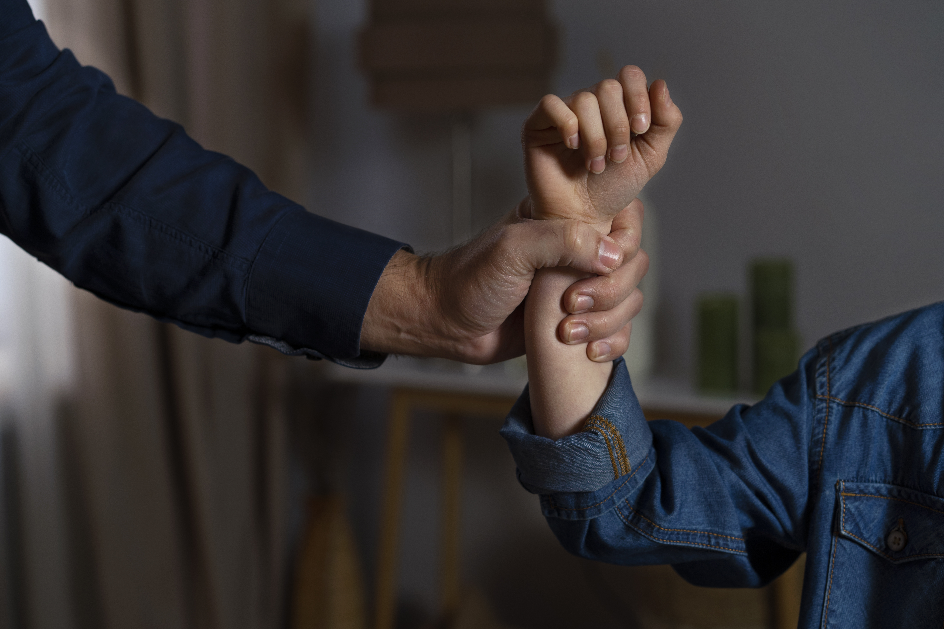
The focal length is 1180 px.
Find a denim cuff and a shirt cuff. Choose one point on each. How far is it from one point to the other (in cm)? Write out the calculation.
Denim cuff: at (583, 449), depth ≈ 86.0 cm
Shirt cuff: at (316, 289), depth ≈ 94.2 cm
Gap across the image ≈ 23.7 cm
Depth gap = 94.2 − 86.0 = 8.2 cm
Total distance = √(gap across the image² + depth gap²) = √(23.7² + 8.2²) = 25.1 cm
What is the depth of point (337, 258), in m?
0.950
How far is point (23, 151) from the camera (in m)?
0.926
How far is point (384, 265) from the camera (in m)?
0.953
